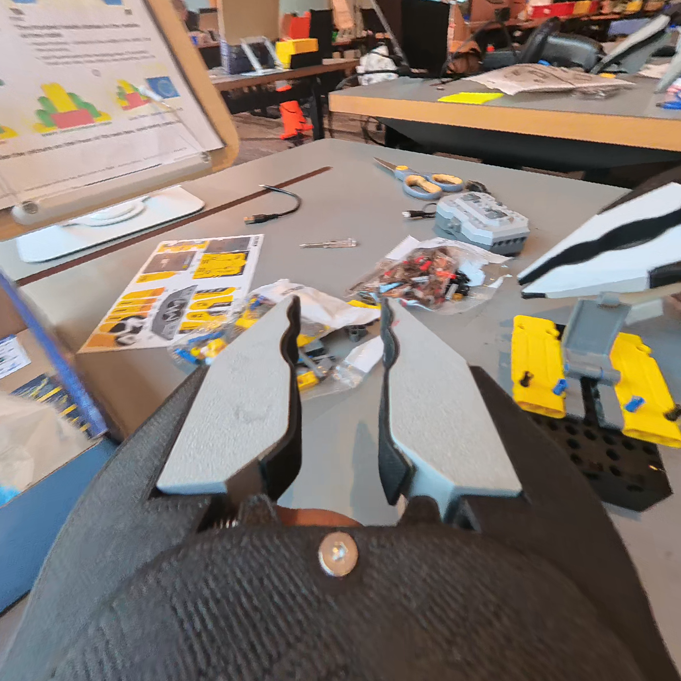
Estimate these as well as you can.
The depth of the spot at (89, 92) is 0.333 meters.
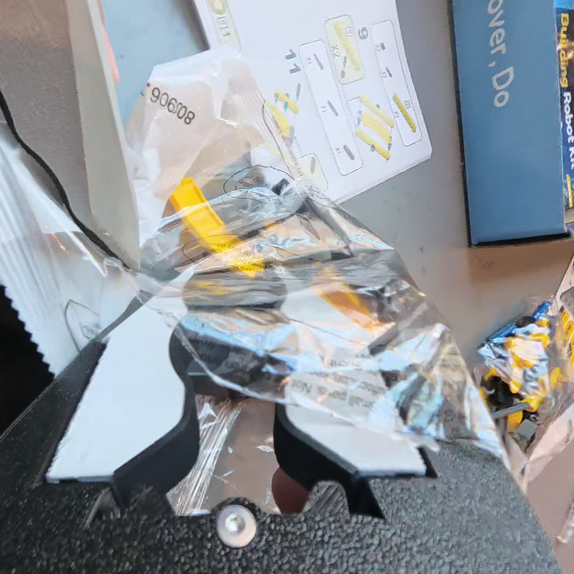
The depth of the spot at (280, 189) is 0.152 meters.
